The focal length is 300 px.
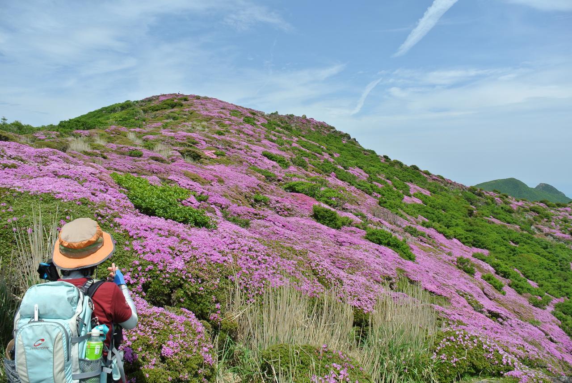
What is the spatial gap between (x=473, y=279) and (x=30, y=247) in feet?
52.5

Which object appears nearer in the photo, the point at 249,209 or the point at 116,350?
the point at 116,350

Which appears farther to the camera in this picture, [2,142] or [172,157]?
[172,157]

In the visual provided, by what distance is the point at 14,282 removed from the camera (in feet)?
13.2

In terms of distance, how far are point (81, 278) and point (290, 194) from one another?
12664mm

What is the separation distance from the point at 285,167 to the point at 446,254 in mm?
10618

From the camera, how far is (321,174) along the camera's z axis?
22.2 meters

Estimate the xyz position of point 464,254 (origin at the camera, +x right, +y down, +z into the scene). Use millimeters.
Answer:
(10591, 3729, 17953)

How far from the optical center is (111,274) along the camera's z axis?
283 cm

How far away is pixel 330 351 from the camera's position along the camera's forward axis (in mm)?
4633

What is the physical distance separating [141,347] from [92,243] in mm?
1901

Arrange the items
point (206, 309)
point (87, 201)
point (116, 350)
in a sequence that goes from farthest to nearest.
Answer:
point (87, 201), point (206, 309), point (116, 350)

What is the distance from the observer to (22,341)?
6.59 ft

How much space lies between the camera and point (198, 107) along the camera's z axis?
3109 centimetres

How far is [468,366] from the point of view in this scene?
574 cm

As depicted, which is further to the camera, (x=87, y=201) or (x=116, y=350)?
(x=87, y=201)

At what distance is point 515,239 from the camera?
77.3 ft

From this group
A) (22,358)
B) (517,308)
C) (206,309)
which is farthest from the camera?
(517,308)

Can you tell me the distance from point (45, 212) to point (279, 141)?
22130mm

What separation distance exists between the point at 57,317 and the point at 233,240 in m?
5.30

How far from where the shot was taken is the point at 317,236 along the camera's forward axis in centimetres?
1090

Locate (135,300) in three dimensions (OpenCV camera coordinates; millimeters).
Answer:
(-2198, 1583, 4422)

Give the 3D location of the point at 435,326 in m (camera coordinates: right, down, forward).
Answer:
(3.41, 3.09, 6.94)
